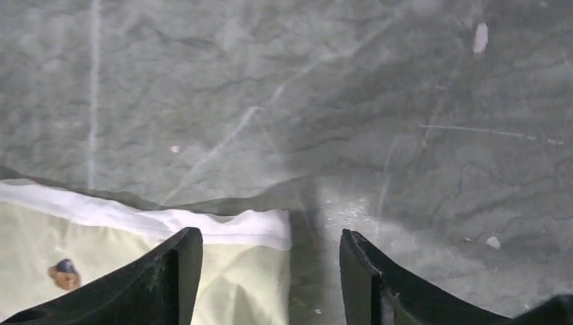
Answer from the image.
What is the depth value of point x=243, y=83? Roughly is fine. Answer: About 17 cm.
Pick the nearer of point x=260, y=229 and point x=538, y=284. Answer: Point x=538, y=284.
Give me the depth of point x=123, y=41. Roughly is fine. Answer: About 19 cm.
